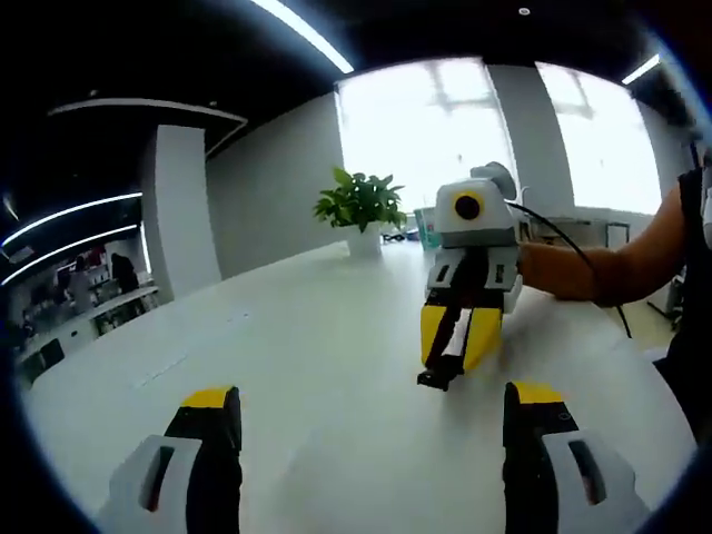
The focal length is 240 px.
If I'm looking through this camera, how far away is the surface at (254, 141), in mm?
2644 millimetres

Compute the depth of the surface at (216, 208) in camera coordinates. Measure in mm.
3159 millimetres

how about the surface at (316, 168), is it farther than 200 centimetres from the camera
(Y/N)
Y

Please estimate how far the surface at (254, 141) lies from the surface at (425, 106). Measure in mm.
2327 millimetres

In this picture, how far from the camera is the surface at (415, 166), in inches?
84.2 inches

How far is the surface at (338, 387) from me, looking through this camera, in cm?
19.2 centimetres

